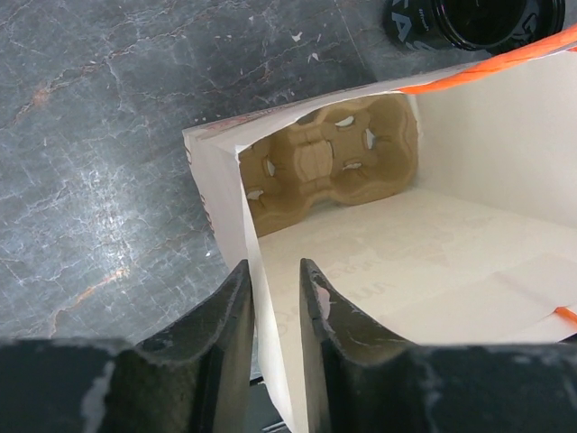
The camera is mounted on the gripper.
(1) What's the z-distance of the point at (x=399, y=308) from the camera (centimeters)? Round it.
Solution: 21
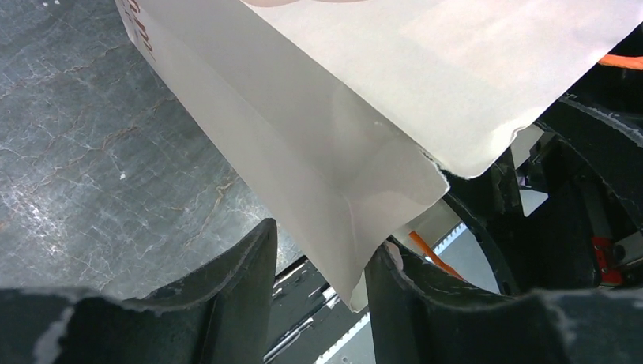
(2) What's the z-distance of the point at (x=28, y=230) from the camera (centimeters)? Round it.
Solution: 25
